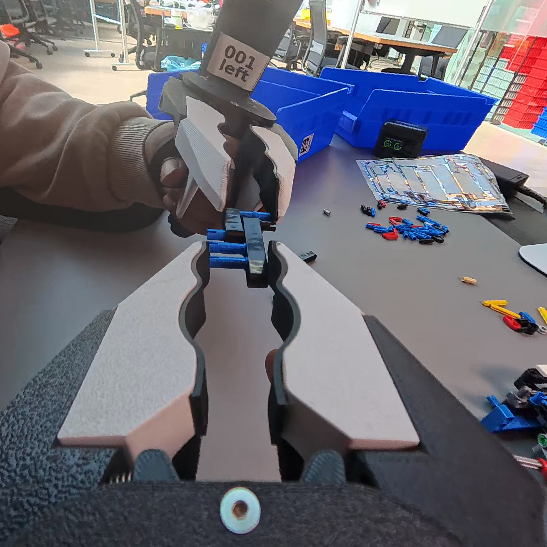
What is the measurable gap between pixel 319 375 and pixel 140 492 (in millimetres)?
42

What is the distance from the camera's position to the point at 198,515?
0.05m

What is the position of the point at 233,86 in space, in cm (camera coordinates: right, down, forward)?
(-3.3, -14.6, 26.1)

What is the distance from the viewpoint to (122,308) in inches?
3.58

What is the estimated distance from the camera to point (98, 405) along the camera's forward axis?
65 mm

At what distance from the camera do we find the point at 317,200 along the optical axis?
46.0 cm

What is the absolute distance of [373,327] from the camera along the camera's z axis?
0.09 m

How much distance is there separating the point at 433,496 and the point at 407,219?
43.8cm

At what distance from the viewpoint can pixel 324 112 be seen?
536 mm

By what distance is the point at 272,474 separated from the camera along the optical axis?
7.18 inches

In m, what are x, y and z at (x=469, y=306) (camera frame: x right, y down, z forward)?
(0.179, 0.030, 0.331)

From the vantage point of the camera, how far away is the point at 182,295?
0.321 ft

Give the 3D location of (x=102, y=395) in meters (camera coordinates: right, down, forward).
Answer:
(-0.036, 0.026, 0.067)

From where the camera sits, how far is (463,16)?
2.69 metres
